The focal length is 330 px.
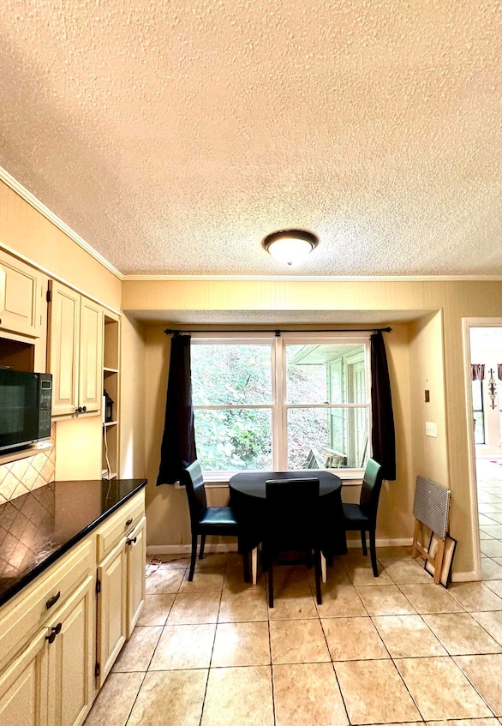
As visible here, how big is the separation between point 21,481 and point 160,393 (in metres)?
1.59

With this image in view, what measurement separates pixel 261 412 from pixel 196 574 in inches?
62.9

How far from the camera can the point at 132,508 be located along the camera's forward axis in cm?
198

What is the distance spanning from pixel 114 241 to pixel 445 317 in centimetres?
269

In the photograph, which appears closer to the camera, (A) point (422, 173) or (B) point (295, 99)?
(B) point (295, 99)

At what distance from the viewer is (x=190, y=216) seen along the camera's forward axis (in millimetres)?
1854

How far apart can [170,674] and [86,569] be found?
90 cm

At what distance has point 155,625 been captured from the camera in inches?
84.2

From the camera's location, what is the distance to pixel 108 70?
1015 millimetres

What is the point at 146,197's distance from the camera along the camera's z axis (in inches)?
65.6

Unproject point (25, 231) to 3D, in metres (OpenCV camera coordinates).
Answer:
(-1.10, -0.64, 1.60)

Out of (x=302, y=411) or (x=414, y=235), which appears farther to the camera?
(x=302, y=411)

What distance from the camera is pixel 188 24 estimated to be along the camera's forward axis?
2.93 ft

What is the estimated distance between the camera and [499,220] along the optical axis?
197 centimetres

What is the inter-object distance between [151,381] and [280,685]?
2.55m

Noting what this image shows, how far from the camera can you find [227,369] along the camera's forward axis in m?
3.50

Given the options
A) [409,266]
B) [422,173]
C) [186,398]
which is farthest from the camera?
[186,398]

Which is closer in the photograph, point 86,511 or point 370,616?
point 86,511

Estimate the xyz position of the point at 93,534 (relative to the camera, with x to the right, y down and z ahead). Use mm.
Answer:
(-755, 823, 1526)

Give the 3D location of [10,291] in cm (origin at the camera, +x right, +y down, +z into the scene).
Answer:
(-106, -31, 144)

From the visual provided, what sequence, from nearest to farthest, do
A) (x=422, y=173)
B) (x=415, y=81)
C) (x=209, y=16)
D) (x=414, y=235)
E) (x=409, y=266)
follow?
(x=209, y=16), (x=415, y=81), (x=422, y=173), (x=414, y=235), (x=409, y=266)

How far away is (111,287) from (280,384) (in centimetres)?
186

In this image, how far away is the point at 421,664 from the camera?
182 cm
